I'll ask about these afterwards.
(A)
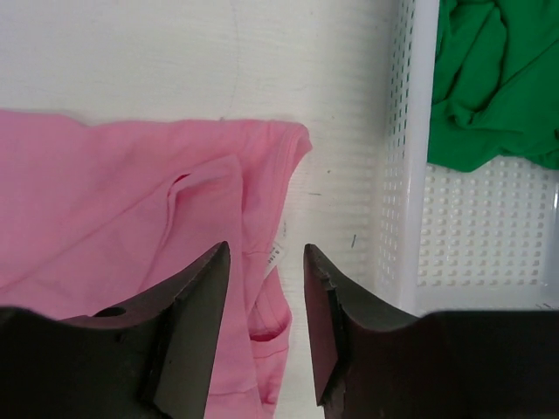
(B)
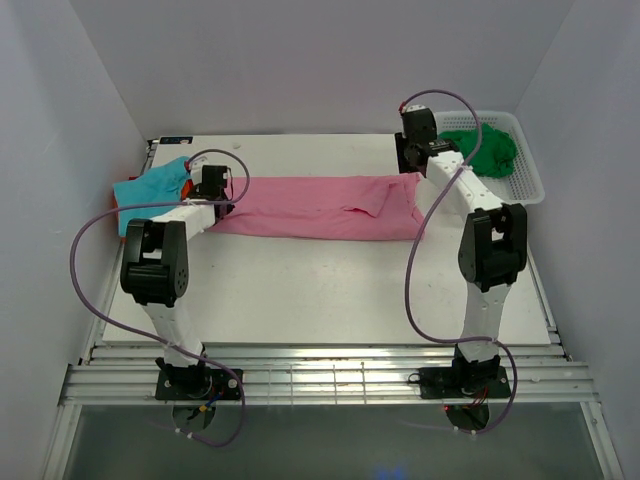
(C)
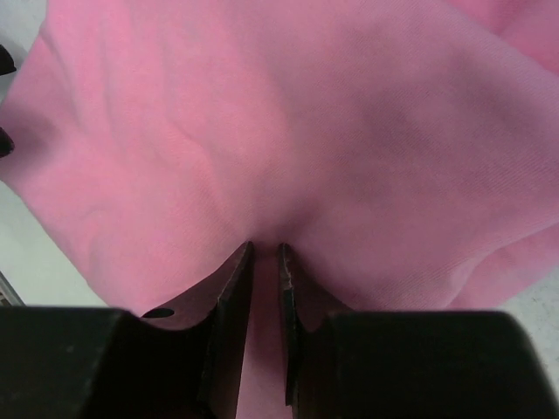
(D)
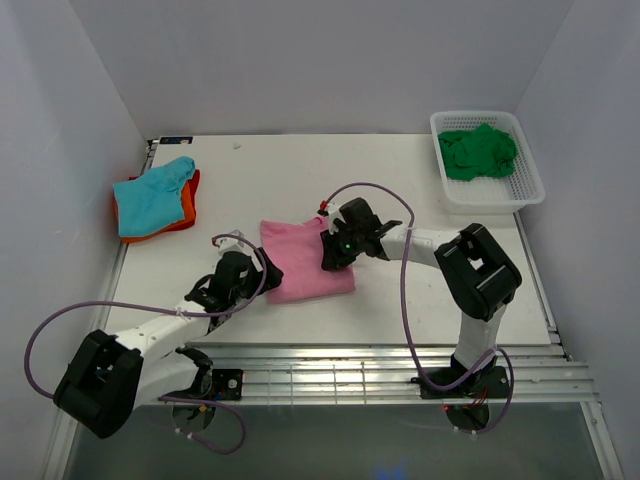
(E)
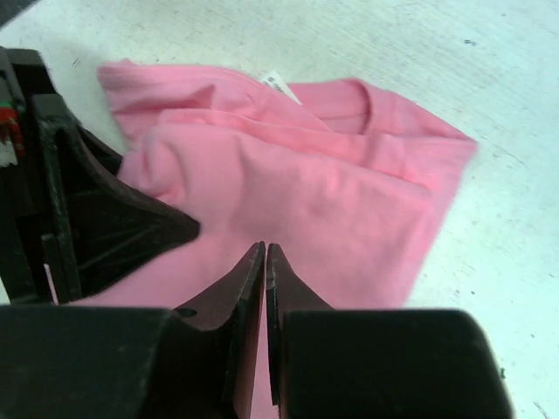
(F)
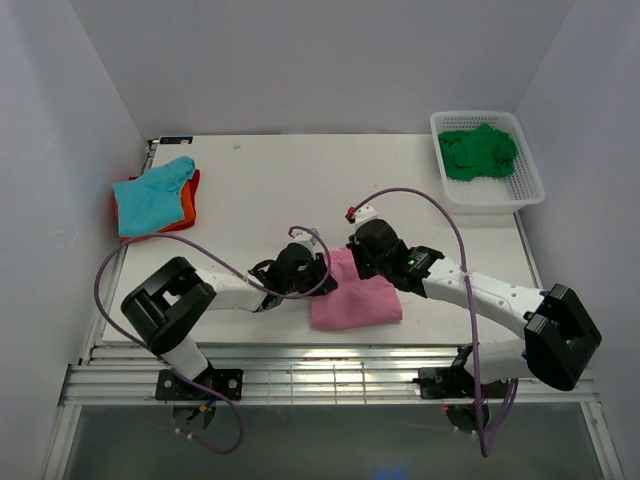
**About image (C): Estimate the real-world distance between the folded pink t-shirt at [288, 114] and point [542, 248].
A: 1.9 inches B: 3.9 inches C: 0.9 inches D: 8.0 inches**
B

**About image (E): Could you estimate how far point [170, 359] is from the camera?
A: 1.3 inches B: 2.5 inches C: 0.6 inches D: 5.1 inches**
A

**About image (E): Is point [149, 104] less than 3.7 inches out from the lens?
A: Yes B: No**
B

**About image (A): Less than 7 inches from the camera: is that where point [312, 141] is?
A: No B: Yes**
A

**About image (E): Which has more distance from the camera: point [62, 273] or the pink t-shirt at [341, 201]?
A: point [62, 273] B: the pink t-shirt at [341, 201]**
B

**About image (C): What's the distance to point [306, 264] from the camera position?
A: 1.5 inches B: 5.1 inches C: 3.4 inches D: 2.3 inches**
B

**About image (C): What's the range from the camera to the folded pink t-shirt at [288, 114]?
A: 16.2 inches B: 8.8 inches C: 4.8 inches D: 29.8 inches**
C

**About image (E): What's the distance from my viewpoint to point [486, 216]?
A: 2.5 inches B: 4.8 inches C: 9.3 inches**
C

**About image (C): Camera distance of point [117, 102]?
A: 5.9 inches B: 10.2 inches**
A

